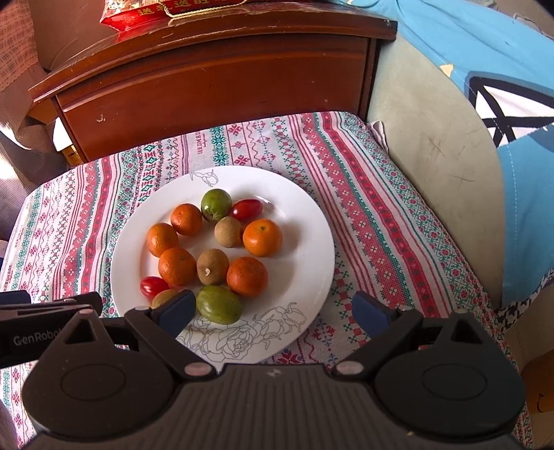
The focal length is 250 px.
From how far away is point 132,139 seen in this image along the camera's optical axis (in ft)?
1.028

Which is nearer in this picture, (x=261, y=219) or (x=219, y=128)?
(x=261, y=219)

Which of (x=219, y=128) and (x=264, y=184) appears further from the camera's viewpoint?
(x=219, y=128)

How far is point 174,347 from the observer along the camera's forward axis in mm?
65

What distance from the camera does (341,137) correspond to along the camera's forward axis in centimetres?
31.9

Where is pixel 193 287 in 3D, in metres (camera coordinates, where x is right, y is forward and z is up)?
(-0.066, 0.201, -0.045)

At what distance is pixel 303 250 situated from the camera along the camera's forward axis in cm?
21.9

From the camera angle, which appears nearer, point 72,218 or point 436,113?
point 436,113

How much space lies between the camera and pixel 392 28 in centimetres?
22.2

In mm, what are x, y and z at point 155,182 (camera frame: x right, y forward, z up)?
(-139, 278, 59)

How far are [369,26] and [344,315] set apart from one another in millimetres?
322

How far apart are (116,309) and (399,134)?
1.216ft

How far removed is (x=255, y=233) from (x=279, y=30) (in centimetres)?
22.5

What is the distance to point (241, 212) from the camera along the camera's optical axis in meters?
0.231

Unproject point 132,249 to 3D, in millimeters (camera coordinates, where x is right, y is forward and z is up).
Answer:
(-136, 222, -16)

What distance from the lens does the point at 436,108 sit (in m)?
0.207

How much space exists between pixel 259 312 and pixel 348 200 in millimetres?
148

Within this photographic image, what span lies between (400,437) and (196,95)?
0.353 meters

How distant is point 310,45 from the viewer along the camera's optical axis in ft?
0.820

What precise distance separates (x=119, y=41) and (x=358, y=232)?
0.346 m

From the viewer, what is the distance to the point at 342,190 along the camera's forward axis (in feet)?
0.877
